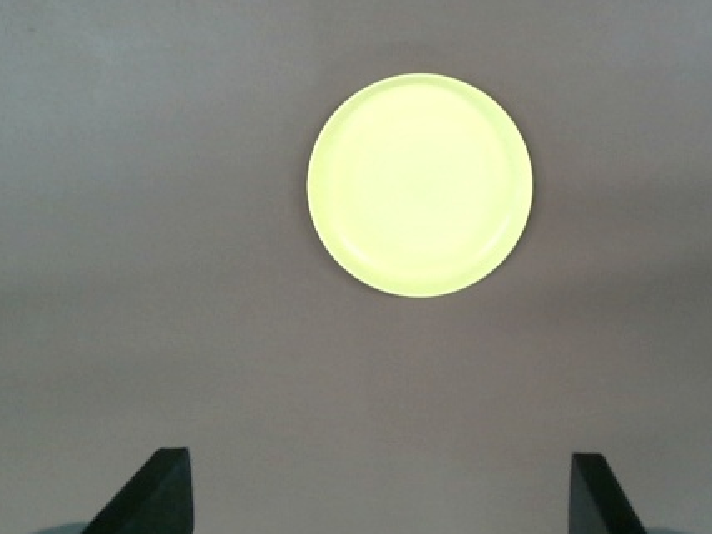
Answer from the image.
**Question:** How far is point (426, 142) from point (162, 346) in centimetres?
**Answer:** ~29.2cm.

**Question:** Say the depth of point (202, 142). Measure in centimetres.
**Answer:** ~54.2cm.

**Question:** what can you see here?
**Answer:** a round plate, two dark gripper fingers, a plain grey surface

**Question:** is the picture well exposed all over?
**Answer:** not quite, the middle of the round item looks washed out while the background is fairly dim.

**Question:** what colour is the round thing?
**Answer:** it's a pale yellow-green.

